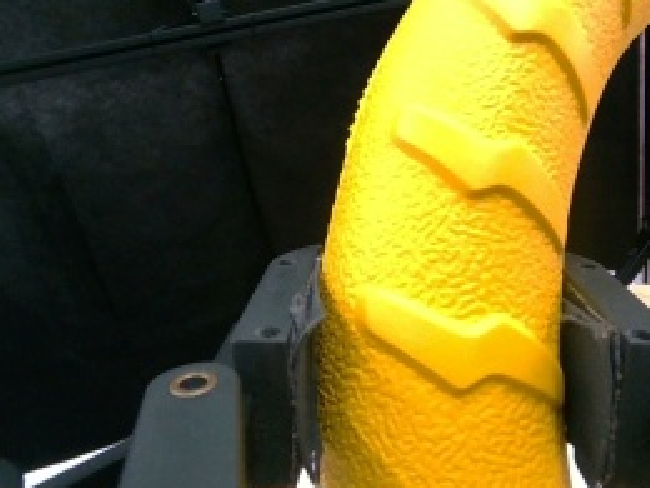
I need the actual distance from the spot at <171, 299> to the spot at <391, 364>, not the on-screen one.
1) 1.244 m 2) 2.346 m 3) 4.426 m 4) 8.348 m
1
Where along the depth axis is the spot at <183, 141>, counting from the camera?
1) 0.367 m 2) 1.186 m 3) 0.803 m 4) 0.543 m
2
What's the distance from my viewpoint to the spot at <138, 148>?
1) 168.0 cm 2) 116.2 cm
2
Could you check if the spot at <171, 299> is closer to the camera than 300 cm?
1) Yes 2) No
1
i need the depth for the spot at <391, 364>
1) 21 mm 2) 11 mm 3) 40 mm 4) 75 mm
4
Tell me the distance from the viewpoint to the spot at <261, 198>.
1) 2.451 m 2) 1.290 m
2
